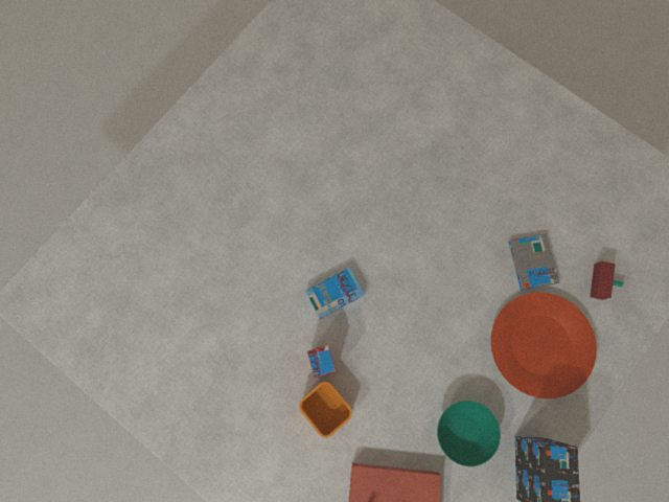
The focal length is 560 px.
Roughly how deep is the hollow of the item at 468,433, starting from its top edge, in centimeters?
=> 3.9 cm
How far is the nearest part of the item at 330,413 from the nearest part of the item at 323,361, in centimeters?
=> 1.1 cm
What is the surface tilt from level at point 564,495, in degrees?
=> 0°
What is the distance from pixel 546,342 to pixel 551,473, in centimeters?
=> 23.8 cm
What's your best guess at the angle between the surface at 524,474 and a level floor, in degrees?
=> 90°
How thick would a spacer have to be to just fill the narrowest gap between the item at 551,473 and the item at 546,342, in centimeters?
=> 6.3 cm
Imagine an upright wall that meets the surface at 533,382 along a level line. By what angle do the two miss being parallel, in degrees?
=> 73°
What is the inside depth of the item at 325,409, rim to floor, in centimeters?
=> 4.5 cm
